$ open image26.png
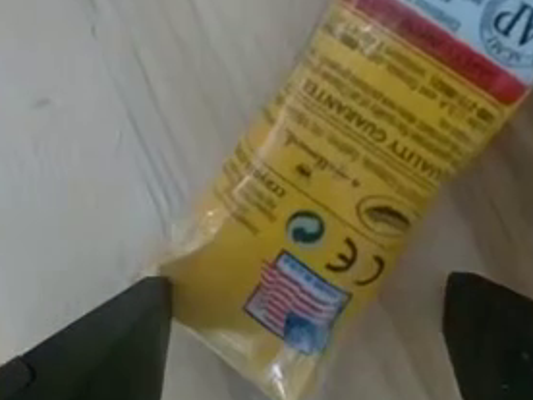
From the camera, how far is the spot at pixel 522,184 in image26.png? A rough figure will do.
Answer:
106 mm
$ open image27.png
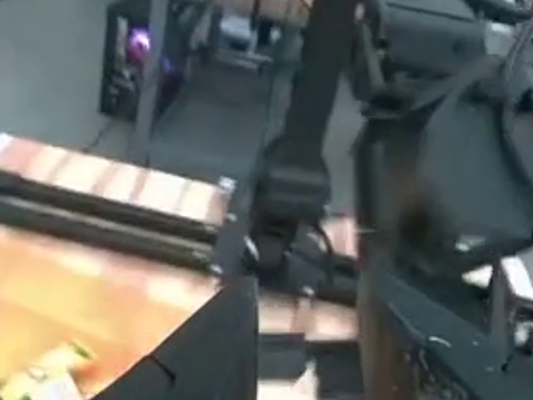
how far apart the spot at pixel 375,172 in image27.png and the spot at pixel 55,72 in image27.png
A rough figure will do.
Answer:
2943 mm
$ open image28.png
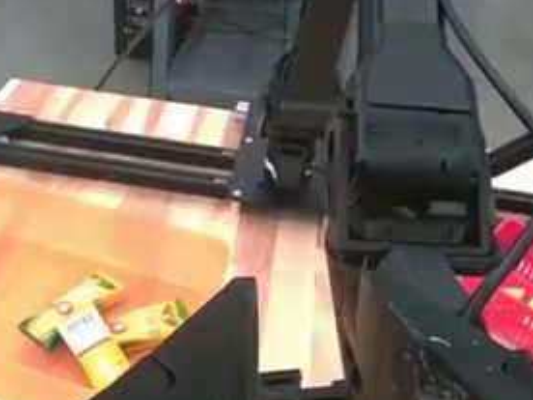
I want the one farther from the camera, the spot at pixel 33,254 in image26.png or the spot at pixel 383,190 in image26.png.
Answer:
the spot at pixel 33,254 in image26.png
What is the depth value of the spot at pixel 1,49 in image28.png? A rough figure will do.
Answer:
2670 mm
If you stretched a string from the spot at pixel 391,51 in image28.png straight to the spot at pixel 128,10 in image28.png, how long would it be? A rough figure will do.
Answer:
2419 mm
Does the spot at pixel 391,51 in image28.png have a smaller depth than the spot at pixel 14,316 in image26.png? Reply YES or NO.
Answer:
NO
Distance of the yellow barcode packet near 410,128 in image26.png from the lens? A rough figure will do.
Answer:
91 mm
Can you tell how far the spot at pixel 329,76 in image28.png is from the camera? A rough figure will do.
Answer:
601 mm
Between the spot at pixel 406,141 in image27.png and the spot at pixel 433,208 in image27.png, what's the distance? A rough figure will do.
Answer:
41 mm
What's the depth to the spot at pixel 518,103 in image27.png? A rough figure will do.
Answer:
281 mm
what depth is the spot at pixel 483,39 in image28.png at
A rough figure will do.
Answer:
3196 mm
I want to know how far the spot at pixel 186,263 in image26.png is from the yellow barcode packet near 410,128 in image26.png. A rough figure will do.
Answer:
43 mm
